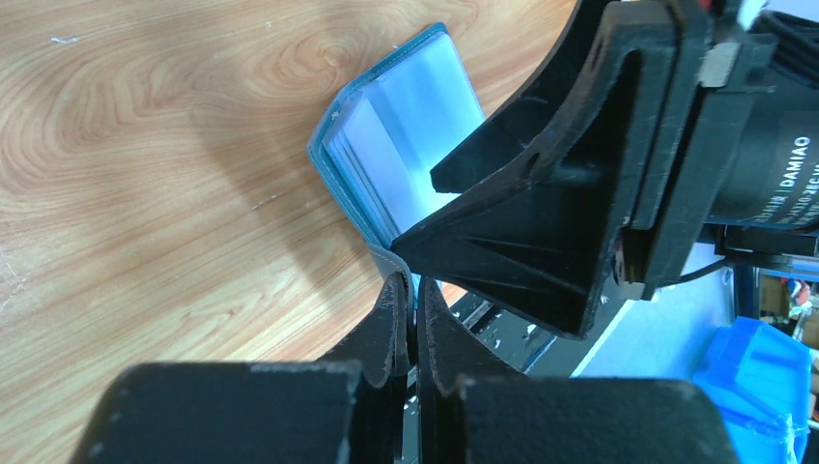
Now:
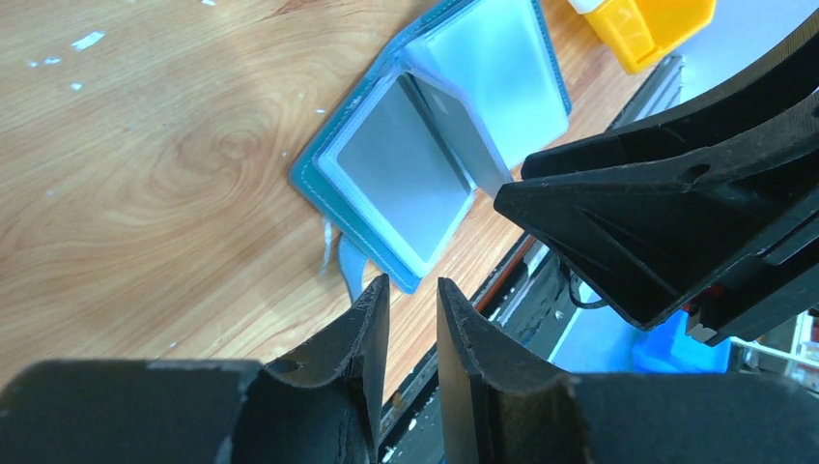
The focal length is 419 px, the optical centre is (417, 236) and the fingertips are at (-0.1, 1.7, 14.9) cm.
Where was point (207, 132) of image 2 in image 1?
[315, 41]
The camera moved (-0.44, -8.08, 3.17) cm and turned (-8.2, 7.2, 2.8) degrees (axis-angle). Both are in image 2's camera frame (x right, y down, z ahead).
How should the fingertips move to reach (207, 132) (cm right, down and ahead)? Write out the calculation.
In image 1: (315, 41)
Lens distortion: small
Without the rotation = (315, 41) rotated by (8.2, -7.2, -2.8) degrees = (233, -41)
Shift in y = -41 - 132 = -173 px
Pixels from centre = -41 - 236 = -277 px
Depth = (focal length * move down - pixels from centre * move ahead) / shift = (419 * (-8.08) - (-277) * 3.17) / (-173) = (-3385.52 - (-878.09)) / (-173) = -2507.43 / (-173) = 14.5 cm
Right of the camera = (x - centre x) * depth / focal length = (207 - 417) * 14.5 / 419 = -7.3 cm
Down from the camera = (y - centre y) * depth / focal length = (132 - 236) * 14.5 / 419 = -3.6 cm
Offset = (right, down, depth) - fingertips = (-7.3, -3.6, 14.5) - (-0.1, 1.7, 14.9) = (-7.2, -5.3, -0.4) cm
If I closed now, would that point be between the fingertips? no
